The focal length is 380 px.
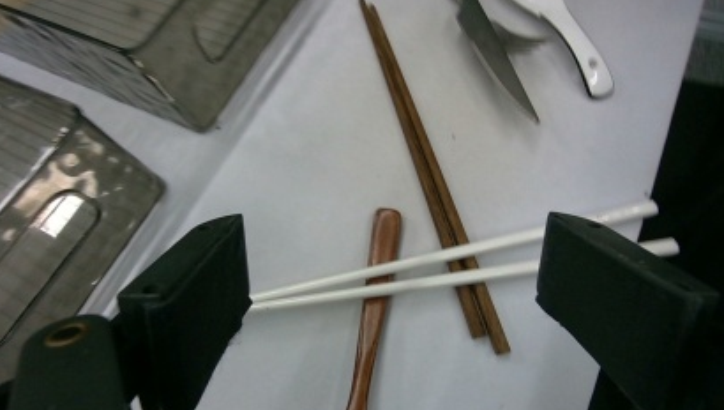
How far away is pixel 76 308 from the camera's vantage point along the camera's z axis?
0.217m

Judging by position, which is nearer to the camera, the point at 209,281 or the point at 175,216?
the point at 209,281

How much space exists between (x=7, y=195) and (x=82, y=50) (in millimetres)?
102

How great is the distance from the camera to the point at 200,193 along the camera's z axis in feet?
0.804

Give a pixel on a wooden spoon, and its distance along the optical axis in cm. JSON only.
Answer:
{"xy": [373, 304], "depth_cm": 20.1}

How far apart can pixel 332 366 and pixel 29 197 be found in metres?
0.162

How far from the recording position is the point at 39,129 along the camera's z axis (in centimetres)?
18.0

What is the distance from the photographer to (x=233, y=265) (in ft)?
0.283

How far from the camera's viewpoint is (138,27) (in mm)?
306

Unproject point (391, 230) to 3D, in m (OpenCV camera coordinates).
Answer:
(0.016, 0.014, 0.214)

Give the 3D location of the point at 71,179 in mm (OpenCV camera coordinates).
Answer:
(-142, -12, 186)

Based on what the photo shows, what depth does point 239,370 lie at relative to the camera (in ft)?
0.662

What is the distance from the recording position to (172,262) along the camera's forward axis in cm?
7.3

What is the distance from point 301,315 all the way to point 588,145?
0.639 feet

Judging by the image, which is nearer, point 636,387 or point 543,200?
point 636,387

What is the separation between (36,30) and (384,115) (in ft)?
0.703

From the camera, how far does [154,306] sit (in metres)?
0.061

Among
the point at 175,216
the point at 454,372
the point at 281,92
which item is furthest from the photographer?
the point at 281,92
